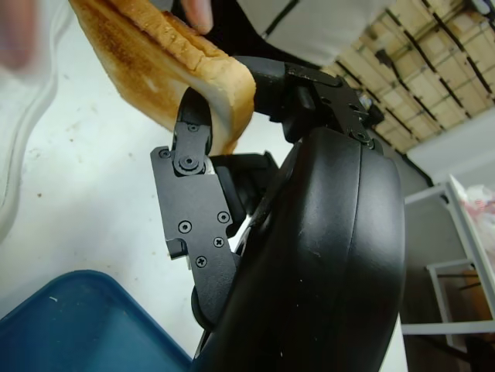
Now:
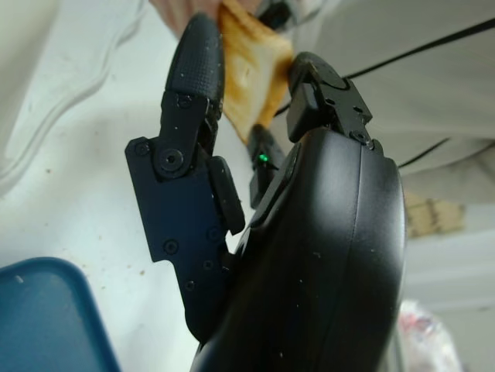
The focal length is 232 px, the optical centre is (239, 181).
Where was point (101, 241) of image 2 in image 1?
[118, 240]
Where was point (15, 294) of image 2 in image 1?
[55, 312]
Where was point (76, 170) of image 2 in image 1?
[66, 184]
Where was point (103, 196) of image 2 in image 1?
[102, 199]
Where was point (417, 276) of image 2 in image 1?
[480, 156]
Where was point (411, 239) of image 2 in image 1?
[466, 120]
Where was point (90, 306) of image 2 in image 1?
[127, 300]
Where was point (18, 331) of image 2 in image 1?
[70, 341]
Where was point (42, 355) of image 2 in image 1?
[99, 353]
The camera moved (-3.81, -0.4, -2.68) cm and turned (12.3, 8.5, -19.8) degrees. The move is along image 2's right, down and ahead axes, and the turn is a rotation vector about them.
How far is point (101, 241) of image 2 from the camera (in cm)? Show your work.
Same point in image 1: (118, 240)
Lens distortion: small
With the camera's turn undone = (118, 240) rotated by (-12.3, -8.5, 19.8) degrees = (35, 245)
Shift in x = 35 − 101 = -66 px
Pixels from centre = 35 − 239 = -204 px
Depth = (focal length × move right − pixels from centre × move ahead) / shift = (232 × (-3.81) − (-204) × (-2.68)) / (-66) = (-883.92 − 546.72) / (-66) = -1430.64 / (-66) = 21.7 cm
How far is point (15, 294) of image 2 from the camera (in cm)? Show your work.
Same point in image 1: (55, 312)
Lens distortion: too large to triangulate
Estimated depth ≈ 15.6 cm
